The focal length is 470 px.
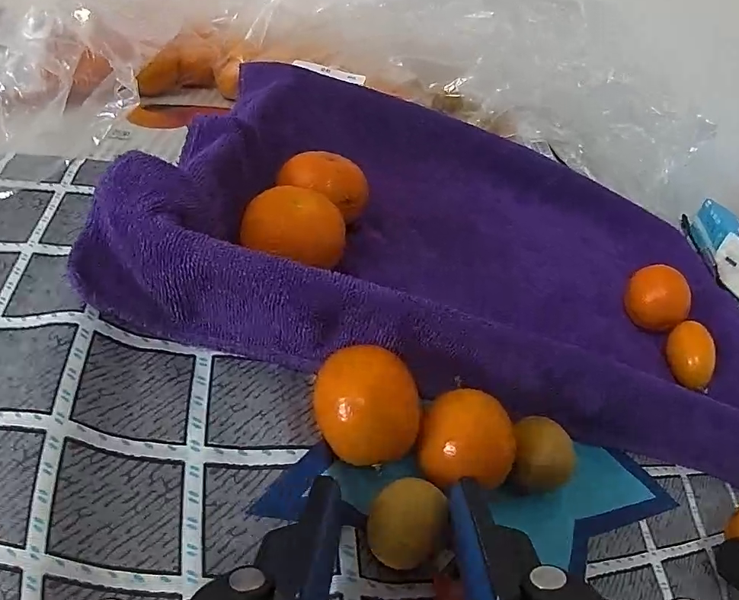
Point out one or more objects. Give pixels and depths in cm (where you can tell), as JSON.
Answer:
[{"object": "greenish-yellow fruit", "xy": [407, 525], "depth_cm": 10.9}, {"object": "purple towel", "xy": [479, 269], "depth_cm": 22.8}, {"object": "small red fruit", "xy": [452, 597]}]

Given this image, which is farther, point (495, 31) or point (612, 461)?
point (495, 31)

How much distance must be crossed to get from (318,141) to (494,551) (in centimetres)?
24.0

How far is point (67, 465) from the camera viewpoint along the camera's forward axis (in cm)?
10.2

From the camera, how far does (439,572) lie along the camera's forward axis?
0.113 metres

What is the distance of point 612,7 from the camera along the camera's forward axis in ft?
1.179

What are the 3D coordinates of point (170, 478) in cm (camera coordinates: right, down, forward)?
(-5.6, 4.8, 11.5)

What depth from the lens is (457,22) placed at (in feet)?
1.128

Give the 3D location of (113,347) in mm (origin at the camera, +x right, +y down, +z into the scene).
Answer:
(-84, 13, 136)

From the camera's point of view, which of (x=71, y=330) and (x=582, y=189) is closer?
(x=71, y=330)

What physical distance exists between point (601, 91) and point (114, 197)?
0.391m

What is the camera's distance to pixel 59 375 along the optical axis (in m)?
0.119

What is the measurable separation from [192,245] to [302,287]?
3.6 centimetres

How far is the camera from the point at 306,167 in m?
0.195

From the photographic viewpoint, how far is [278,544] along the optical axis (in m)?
0.083

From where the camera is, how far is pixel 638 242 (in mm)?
322

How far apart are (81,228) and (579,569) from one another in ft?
0.767

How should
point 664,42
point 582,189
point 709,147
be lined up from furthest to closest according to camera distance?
point 709,147 > point 664,42 > point 582,189
